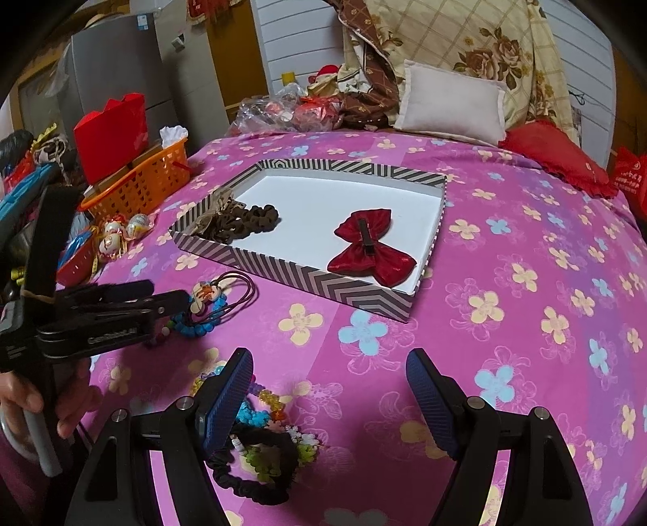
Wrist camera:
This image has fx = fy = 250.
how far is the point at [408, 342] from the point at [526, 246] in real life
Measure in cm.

21.6 cm.

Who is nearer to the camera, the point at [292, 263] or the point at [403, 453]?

The point at [403, 453].

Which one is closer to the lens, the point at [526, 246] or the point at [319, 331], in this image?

The point at [319, 331].

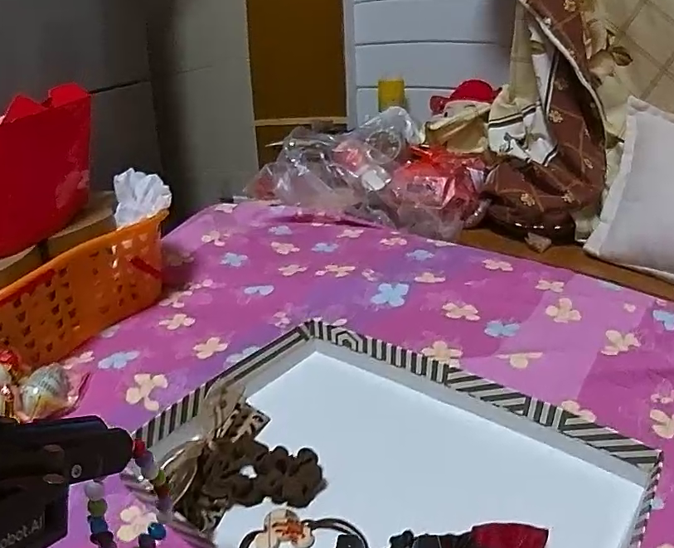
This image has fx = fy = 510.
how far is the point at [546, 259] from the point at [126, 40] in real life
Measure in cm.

126.4 cm.

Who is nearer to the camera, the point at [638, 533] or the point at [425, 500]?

The point at [638, 533].

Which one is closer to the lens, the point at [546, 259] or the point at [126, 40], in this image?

The point at [546, 259].

